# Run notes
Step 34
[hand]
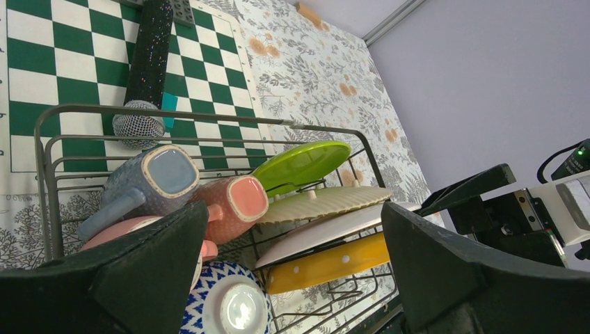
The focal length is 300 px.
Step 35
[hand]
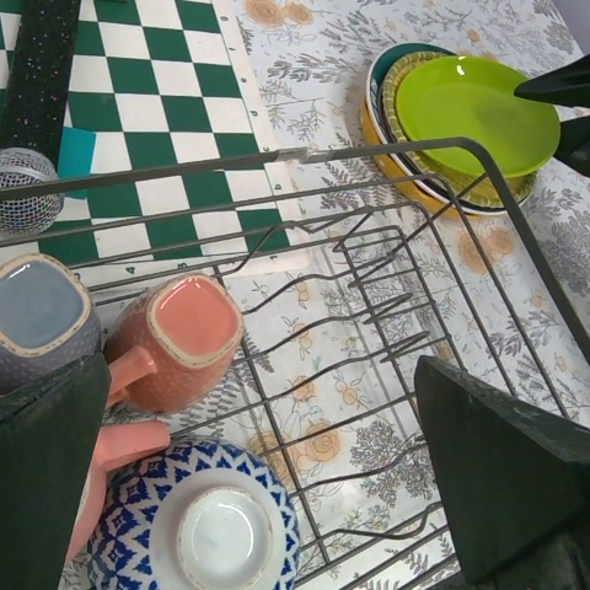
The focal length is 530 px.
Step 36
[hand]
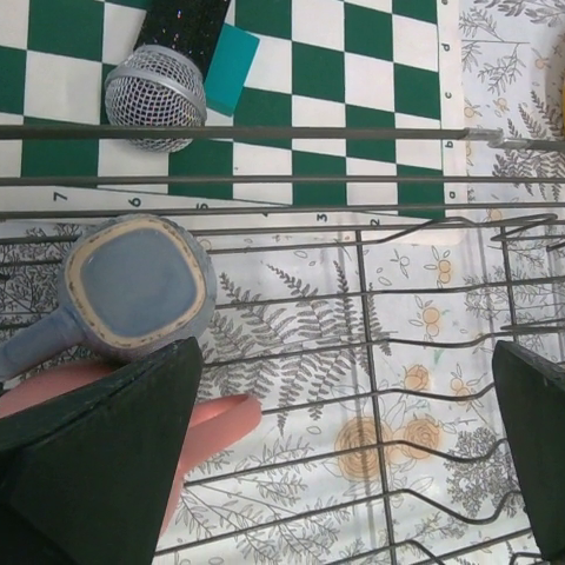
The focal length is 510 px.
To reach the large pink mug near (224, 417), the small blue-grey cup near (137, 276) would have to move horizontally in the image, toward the right.
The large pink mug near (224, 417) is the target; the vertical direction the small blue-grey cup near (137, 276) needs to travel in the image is down.
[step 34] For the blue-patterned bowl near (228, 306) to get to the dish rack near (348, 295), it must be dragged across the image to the right.
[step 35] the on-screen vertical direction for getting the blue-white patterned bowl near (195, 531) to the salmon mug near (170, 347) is up
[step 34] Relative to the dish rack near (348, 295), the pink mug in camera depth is closer.
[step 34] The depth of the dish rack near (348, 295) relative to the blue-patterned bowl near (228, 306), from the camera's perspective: farther.
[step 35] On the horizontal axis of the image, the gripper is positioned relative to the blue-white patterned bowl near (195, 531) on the right.
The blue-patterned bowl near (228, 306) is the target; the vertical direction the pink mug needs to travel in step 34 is down.
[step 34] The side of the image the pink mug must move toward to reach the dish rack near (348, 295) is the right.
